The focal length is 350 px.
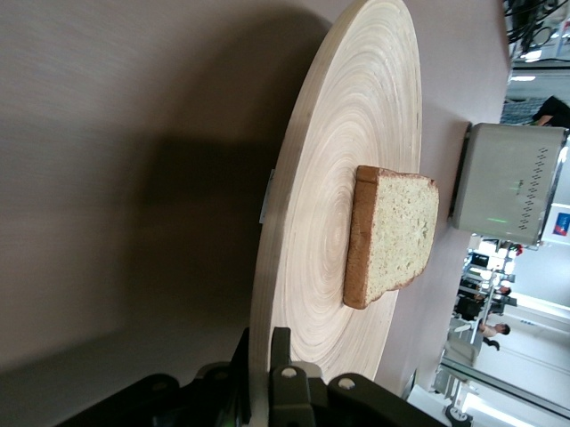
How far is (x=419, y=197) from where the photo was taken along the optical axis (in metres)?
0.305

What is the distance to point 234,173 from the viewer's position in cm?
18.3

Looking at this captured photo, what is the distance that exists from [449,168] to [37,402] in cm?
70.2

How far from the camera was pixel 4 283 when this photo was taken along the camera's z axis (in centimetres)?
11.0

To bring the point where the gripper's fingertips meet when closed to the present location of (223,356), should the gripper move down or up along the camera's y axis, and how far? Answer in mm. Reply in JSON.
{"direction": "down", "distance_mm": 22}

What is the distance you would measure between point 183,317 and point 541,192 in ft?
2.435

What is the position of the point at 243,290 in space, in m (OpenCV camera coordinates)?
(-0.027, 0.045, 0.211)

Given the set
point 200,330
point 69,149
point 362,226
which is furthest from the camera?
point 362,226

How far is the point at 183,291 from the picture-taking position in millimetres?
172

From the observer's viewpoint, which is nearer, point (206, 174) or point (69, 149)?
point (69, 149)

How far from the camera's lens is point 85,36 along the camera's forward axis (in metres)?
0.114

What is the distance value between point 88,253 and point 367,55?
18.6cm

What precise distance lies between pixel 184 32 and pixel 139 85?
3.2 cm

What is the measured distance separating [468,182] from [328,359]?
2.093 feet

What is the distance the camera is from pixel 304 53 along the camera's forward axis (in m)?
0.212

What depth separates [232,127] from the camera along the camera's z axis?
6.92 inches

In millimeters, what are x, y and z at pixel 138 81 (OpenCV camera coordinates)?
(-57, -52, 132)

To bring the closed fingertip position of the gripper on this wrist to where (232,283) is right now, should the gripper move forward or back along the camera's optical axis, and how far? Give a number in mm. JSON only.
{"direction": "forward", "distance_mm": 37}

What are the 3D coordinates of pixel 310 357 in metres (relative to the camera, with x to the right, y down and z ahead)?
(0.015, 0.092, 0.225)

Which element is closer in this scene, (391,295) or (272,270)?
(272,270)

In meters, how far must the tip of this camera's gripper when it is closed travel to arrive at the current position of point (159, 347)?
0.052

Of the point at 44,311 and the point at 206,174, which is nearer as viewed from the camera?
the point at 44,311

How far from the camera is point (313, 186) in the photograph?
0.200 metres

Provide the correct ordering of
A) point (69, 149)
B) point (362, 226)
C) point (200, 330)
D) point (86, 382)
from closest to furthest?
point (69, 149)
point (86, 382)
point (200, 330)
point (362, 226)

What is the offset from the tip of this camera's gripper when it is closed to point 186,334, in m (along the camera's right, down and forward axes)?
(-0.043, -0.001, 0.016)

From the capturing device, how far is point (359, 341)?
11.57 inches

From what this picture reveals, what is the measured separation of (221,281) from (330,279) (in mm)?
82
